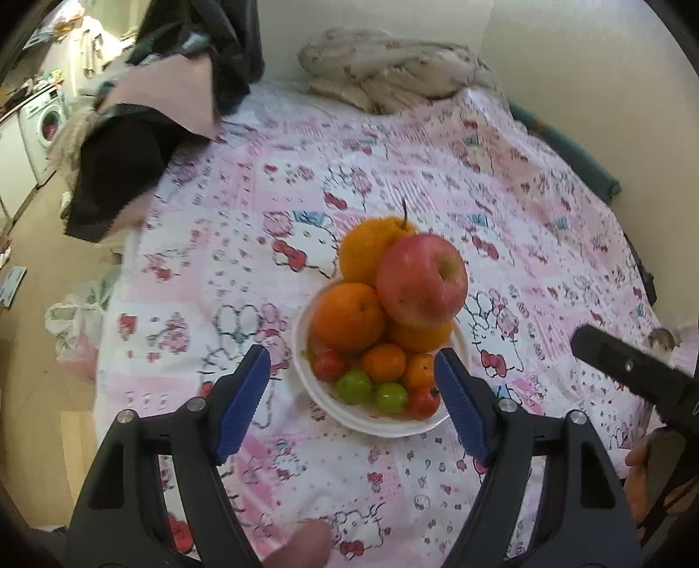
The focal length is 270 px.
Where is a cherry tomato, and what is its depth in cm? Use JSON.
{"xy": [423, 401], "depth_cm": 22.5}
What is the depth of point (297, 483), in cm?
18.3
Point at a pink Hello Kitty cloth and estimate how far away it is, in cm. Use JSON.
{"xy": [251, 213], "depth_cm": 38.3}
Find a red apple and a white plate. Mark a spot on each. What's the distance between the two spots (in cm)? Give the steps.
Red apple: pixel (420, 278), depth ≈ 19.5 cm
White plate: pixel (365, 419), depth ≈ 22.5 cm
Gap in the image plane ≈ 13.5 cm
Depth gap = 22.5 - 19.5 = 3.0 cm
Straight-line distance = √(gap in the image plane² + depth gap²) = √(13.5² + 3.0²) = 13.8 cm
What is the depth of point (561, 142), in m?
0.80
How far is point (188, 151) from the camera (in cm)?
40.5
